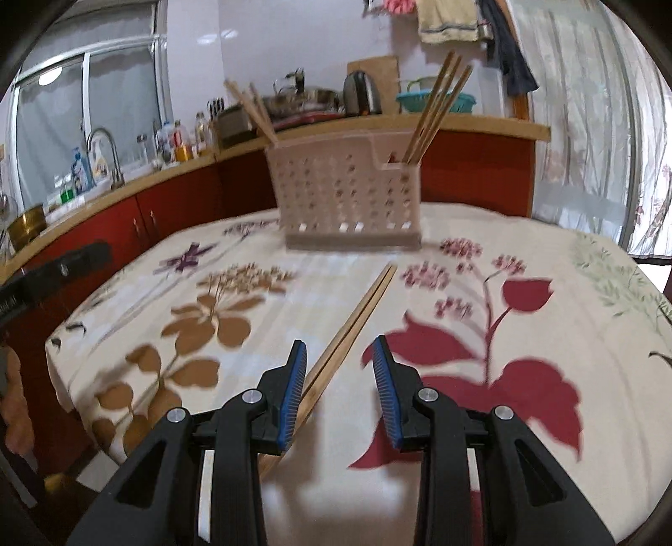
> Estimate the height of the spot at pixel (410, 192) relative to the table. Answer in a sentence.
It's 7.3 cm up.
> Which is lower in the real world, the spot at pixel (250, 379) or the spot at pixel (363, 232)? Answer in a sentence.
It's the spot at pixel (250, 379).
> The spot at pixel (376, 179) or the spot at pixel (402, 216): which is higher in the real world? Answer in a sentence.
The spot at pixel (376, 179) is higher.
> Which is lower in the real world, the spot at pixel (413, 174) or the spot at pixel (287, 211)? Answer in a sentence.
It's the spot at pixel (287, 211).
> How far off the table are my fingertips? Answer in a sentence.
The tips are 4.1 cm up.
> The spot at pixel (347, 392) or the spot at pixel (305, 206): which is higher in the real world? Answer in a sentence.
The spot at pixel (305, 206) is higher.
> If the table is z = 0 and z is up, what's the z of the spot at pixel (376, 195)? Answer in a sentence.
It's 7.1 cm up.
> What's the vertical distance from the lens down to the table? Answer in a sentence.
It's 14.0 cm up.
